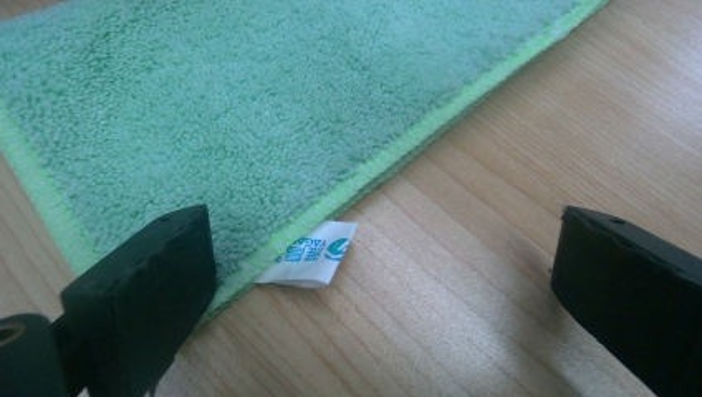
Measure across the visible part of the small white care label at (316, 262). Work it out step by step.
Physical size ≈ 1.4 cm
Edges: (295, 242), (331, 277)
Apparent size = √((331 - 295)² + (277 - 242)²) = 50 px
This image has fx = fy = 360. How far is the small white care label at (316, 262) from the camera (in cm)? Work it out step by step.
Depth = focal length × physical size / apparent size = 360 × 1.4 / 50 = 10.1 cm
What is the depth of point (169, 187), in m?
0.095
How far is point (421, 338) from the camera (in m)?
0.094
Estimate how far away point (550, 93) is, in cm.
12.9
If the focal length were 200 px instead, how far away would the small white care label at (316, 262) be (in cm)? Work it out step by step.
Depth = focal length × physical size / apparent size = 200 × 1.4 / 50 = 5.6 cm
